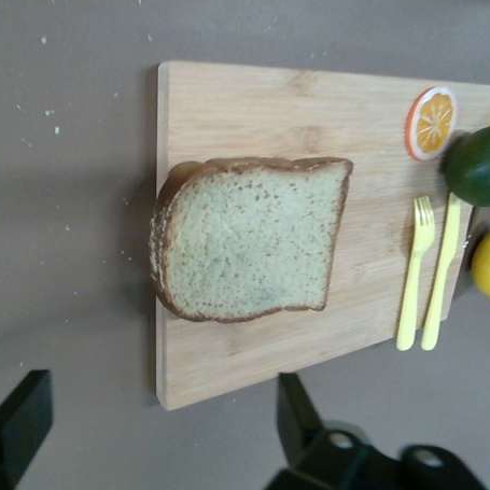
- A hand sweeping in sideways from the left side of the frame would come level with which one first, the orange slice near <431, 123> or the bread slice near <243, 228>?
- the bread slice
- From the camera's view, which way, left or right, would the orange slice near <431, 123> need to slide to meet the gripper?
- left
